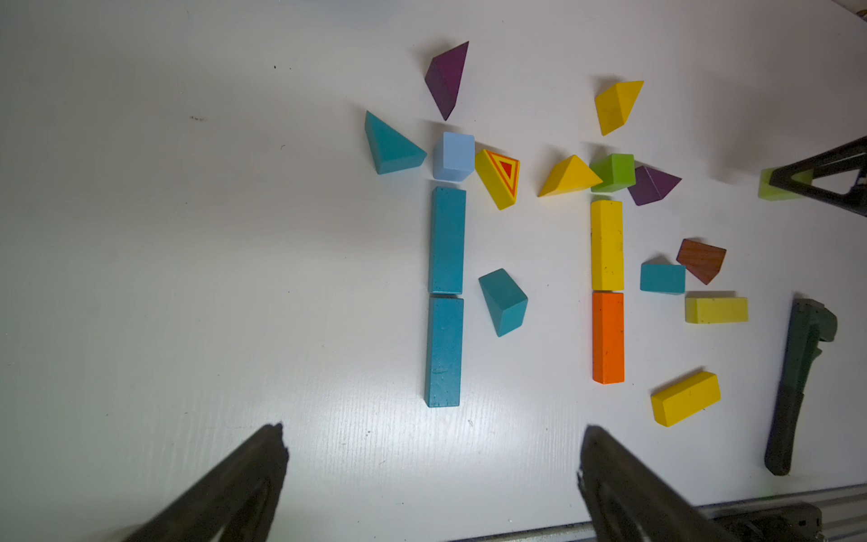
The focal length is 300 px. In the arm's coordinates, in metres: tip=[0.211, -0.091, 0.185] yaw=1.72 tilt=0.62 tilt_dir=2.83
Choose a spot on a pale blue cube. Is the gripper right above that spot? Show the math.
Pale blue cube: pixel (455, 147)
Spot straight below the gripper: (371, 349)
Offset right in the picture ≈ 0.066 m
Offset up in the picture ≈ 0.161 m
Picture right, in the arm's axes = (cos(yaw), sin(yaw)) = (cos(1.72), sin(1.72)) = (-0.149, 0.989)
Picture up, in the arm's axes = (-sin(yaw), cos(yaw)) = (-0.989, -0.149)
Move = offset right · picture right + offset up · picture up = 0.066 · (-0.149, 0.989) + 0.161 · (-0.989, -0.149) = (-0.169, 0.041) m
Goal = tip + move = (0.211, -0.091) + (-0.169, 0.041) = (0.042, -0.050) m
Length of the move = √((-0.169)² + 0.041²) = 0.174 m
Lined up (within 0.02 m)? 0.174 ≥ 0.02, so no
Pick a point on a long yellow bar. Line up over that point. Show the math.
Long yellow bar: pixel (606, 211)
Spot straight below the gripper: (371, 349)
Offset right in the picture ≈ 0.244 m
Offset up in the picture ≈ 0.125 m
Picture right, in the arm's axes = (cos(yaw), sin(yaw)) = (cos(1.72), sin(1.72)) = (-0.149, 0.989)
Picture up, in the arm's axes = (-sin(yaw), cos(yaw)) = (-0.989, -0.149)
Move = offset right · picture right + offset up · picture up = 0.244 · (-0.149, 0.989) + 0.125 · (-0.989, -0.149) = (-0.160, 0.223) m
Goal = tip + move = (0.211, -0.091) + (-0.160, 0.223) = (0.051, 0.132) m
Length of the move = √((-0.160)² + 0.223²) = 0.274 m
Lined up already (within 0.02 m)? 0.274 ≥ 0.02, so no
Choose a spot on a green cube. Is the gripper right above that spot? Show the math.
Green cube: pixel (615, 168)
Spot straight below the gripper: (371, 349)
Offset right in the picture ≈ 0.240 m
Offset up in the picture ≈ 0.163 m
Picture right, in the arm's axes = (cos(yaw), sin(yaw)) = (cos(1.72), sin(1.72)) = (-0.149, 0.989)
Picture up, in the arm's axes = (-sin(yaw), cos(yaw)) = (-0.989, -0.149)
Move = offset right · picture right + offset up · picture up = 0.240 · (-0.149, 0.989) + 0.163 · (-0.989, -0.149) = (-0.197, 0.213) m
Goal = tip + move = (0.211, -0.091) + (-0.197, 0.213) = (0.014, 0.122) m
Length of the move = √((-0.197)² + 0.213²) = 0.290 m
Lined up (within 0.02 m)? 0.290 ≥ 0.02, so no
